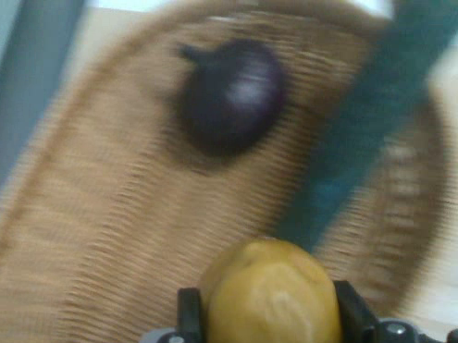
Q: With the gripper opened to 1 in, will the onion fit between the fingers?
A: Nope
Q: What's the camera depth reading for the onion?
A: Around 14.0 in.
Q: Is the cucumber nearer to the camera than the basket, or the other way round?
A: That's the cucumber.
